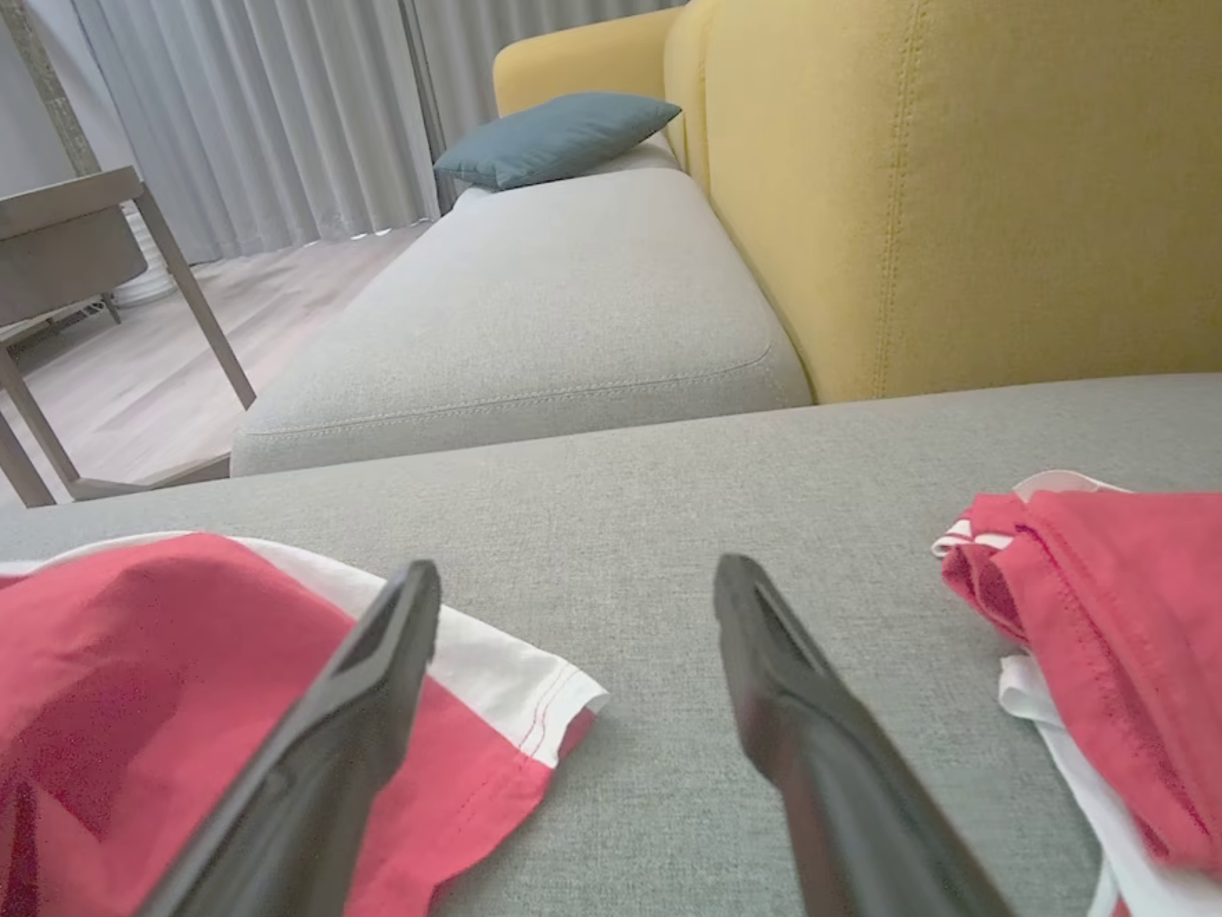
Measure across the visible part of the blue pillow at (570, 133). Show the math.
True size ≈ 51.8 cm
Edges: (455, 177), (659, 101)
Apparent size = √((659 - 455)² + (177 - 101)²) = 218 px
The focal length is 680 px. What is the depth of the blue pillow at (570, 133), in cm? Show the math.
Distance from the camera = focal length · true size / apparent size = 680 · 51.8 / 218 = 161.6 cm
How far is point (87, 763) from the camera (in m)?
0.183
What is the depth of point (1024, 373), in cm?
49.2
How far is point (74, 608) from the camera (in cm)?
19.4
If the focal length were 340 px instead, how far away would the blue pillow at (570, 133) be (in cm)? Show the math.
Distance from the camera = focal length · true size / apparent size = 340 · 51.8 / 218 = 80.8 cm
